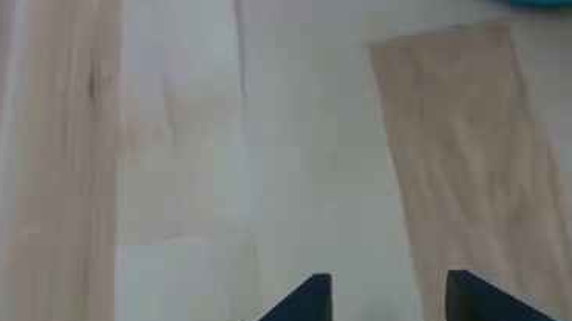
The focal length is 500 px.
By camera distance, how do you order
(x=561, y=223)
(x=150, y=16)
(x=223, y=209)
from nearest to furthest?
(x=561, y=223)
(x=223, y=209)
(x=150, y=16)

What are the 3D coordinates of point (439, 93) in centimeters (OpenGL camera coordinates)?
(4.9, 2.1, -15.8)

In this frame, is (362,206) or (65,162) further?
(65,162)

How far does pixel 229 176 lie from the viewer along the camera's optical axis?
16.0 cm

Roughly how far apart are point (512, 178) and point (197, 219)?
9.4cm

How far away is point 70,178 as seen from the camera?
17.2 centimetres

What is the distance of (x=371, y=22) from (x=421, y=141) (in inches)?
1.99

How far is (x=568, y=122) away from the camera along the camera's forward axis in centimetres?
14.4

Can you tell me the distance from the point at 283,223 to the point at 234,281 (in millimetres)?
22

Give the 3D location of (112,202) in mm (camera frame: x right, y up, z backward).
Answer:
(-54, -14, -164)

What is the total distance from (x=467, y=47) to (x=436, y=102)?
24mm

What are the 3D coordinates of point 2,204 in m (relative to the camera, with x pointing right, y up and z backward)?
(-0.092, -0.015, -0.173)

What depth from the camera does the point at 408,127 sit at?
15.4 centimetres

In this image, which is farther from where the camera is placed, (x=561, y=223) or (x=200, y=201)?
(x=200, y=201)

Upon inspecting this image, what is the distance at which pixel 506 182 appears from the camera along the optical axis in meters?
0.139

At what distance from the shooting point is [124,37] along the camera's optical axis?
197 millimetres

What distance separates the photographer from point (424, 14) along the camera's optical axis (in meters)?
0.174

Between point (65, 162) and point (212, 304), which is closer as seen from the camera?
point (212, 304)

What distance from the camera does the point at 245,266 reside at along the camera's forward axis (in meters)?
0.144

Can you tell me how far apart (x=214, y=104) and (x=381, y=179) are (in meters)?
0.063

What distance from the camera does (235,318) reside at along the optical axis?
0.137 meters

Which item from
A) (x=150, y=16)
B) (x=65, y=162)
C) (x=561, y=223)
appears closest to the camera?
(x=561, y=223)

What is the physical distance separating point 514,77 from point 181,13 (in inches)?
4.79
